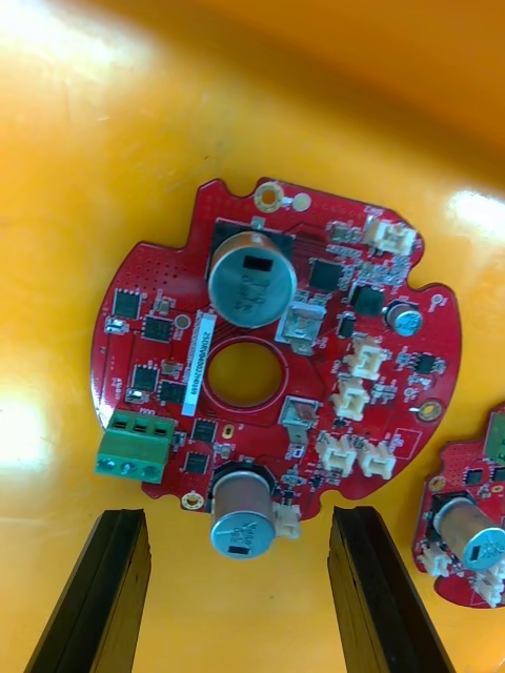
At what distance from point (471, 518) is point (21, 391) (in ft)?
0.447

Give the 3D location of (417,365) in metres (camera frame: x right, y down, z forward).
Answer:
(0.043, 0.010, 0.102)

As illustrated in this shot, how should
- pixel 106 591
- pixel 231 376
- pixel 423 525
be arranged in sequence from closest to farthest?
1. pixel 106 591
2. pixel 231 376
3. pixel 423 525

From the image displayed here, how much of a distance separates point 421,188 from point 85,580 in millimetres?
114

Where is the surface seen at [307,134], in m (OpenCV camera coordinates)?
(0.014, -0.042, 0.089)

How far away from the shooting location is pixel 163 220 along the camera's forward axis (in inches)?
3.60

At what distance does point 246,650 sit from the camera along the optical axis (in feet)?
0.549

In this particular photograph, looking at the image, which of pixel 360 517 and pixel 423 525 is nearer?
pixel 360 517

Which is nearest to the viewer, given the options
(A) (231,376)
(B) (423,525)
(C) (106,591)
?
(C) (106,591)

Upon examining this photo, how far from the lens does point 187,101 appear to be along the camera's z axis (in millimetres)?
83

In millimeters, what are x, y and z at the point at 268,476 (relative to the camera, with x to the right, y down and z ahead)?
(7, 41, 113)

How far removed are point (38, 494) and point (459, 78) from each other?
0.490ft

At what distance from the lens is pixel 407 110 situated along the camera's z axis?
9.1cm

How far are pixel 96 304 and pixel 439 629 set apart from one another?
0.706 feet

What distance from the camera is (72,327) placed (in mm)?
98

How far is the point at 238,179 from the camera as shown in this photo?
0.297 ft

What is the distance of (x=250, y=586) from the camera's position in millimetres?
150

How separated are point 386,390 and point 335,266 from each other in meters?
0.036

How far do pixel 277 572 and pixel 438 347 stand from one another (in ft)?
0.340

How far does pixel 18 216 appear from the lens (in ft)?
0.281

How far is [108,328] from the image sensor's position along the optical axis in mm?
96

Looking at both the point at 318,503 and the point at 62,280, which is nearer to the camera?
the point at 62,280

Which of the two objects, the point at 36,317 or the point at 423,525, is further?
the point at 423,525
